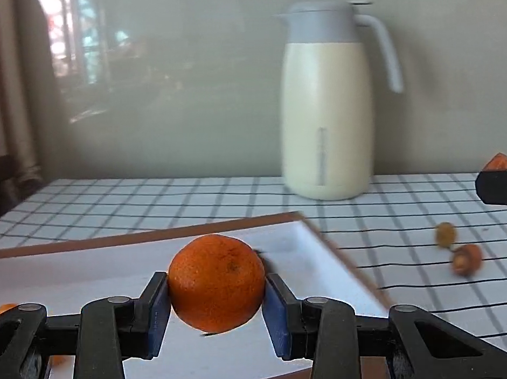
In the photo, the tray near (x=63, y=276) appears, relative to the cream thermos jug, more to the left.
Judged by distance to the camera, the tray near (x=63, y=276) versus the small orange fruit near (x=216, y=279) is farther.
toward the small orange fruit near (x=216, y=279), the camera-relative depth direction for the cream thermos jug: closer
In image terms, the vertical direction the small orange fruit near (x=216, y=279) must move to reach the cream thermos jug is up.
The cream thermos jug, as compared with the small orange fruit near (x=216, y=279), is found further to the right in the image.
